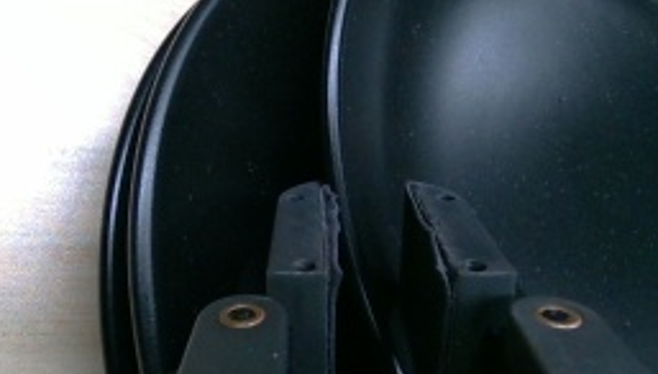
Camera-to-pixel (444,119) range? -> 16.6 centimeters
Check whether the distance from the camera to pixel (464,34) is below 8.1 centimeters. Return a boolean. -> False
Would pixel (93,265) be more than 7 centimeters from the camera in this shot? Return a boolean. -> True
